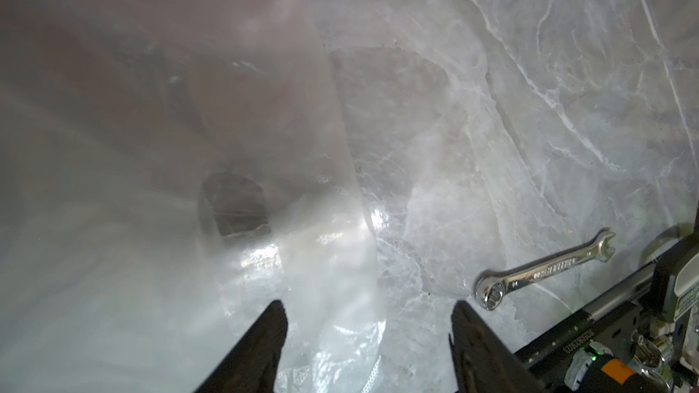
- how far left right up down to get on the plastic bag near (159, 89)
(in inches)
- 3.3 inches to the left and 2.5 inches up.
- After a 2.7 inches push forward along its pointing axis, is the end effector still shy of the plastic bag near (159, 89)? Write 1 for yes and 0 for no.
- 0
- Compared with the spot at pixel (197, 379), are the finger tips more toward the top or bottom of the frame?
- Top.
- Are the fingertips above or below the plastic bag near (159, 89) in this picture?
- Below.
